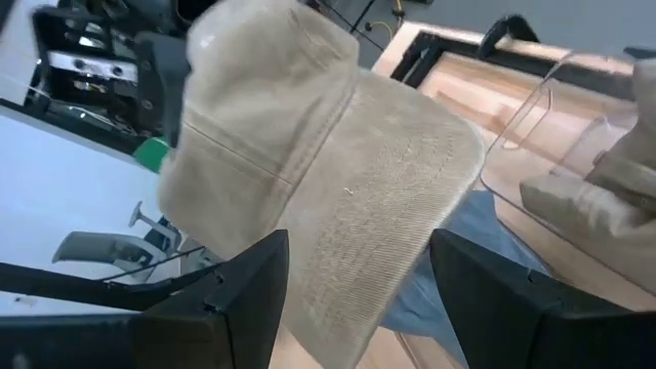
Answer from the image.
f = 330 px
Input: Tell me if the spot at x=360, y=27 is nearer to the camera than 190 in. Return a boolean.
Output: True
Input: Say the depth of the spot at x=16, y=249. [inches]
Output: 92.9 in.
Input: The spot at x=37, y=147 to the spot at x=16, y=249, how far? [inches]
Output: approx 39.7 in
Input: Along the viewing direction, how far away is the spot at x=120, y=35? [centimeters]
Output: I'd say 21.3 cm.
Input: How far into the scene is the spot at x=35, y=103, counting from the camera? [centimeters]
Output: I'd say 299.8 cm.
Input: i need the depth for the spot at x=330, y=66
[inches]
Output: It's roughly 6.1 in from the lens.
